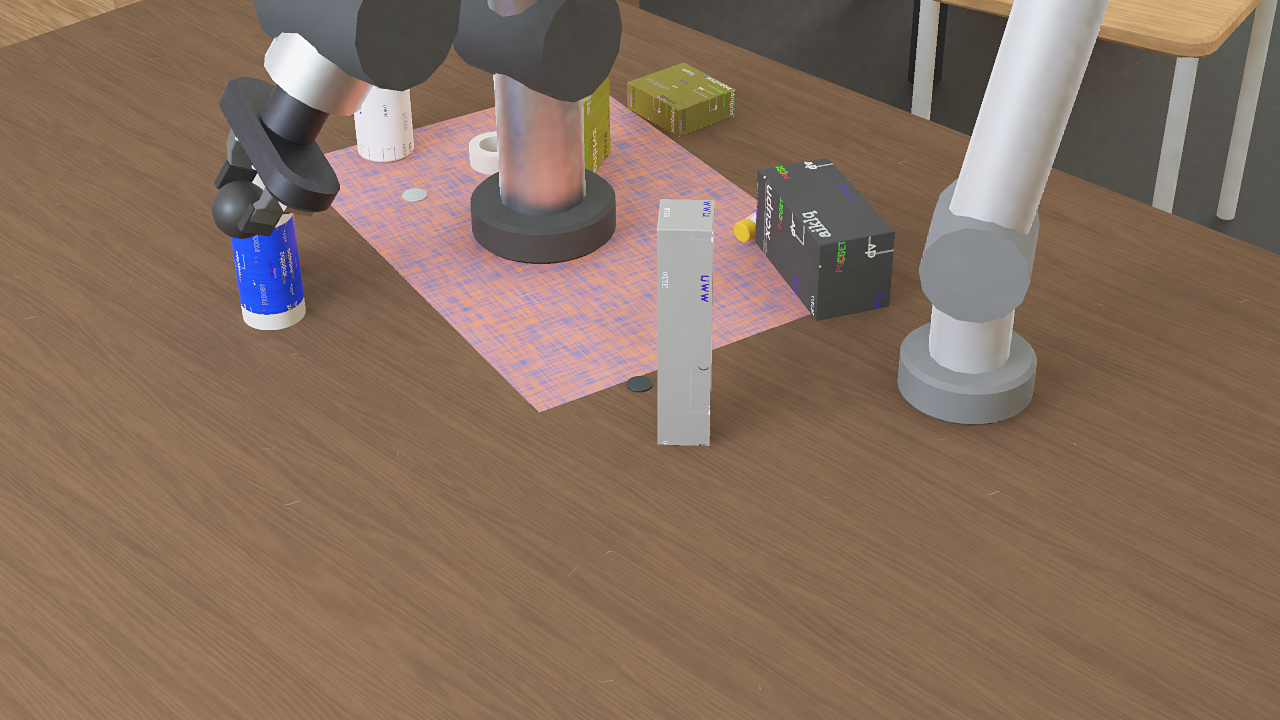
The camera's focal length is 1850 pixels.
<question>Can you tell how far the box at pixel (681,99) is from the camera (m)?</question>
<answer>1.78 meters, roughly.</answer>
<question>At what distance from the camera does the coin at pixel (639,384) appear (m)?</question>
<answer>Maybe 1.43 meters.</answer>
<question>Estimate how far from the lens the ball at pixel (234,206) is. Report lengths in m.</question>
<answer>Maybe 1.34 meters.</answer>
<question>How far off is the spot at (249,24) from whoever took this picture (m)?</question>
<answer>About 2.01 meters from the camera.</answer>
<question>Which has more distance from the camera: the spot at (737,33) or the spot at (432,495)?</question>
<answer>Farther: the spot at (737,33)</answer>
<question>How much distance separates the camera from the spot at (710,478) (m)?</question>
<answer>Around 1.34 meters.</answer>
<question>Is the spot at (985,328) at less than 3 meters from the camera? (yes/no)</question>
<answer>Yes</answer>
<question>How far would I have to move to get from the ball at pixel (234,206) to the coin at pixel (639,384) in a straight line (m)?</question>
<answer>About 0.34 meters apart.</answer>
